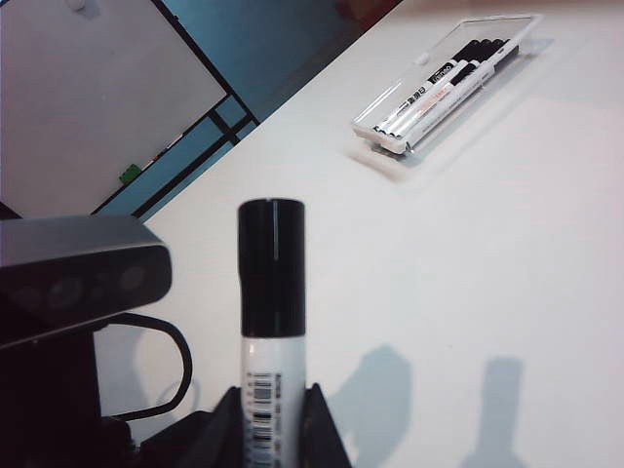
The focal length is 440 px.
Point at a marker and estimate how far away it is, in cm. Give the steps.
Location: (464, 54)
Opposite edges: (377, 130), (478, 43)
Size in pixels = √((478 − 377)² + (130 − 43)²) = 133 px
True size ≈ 13.2 cm
Distance = focal length × true size ÷ size in pixels = 440 × 13.2 ÷ 133 = 43.7 cm
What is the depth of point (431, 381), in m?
0.24
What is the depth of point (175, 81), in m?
1.71
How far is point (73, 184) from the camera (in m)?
1.67
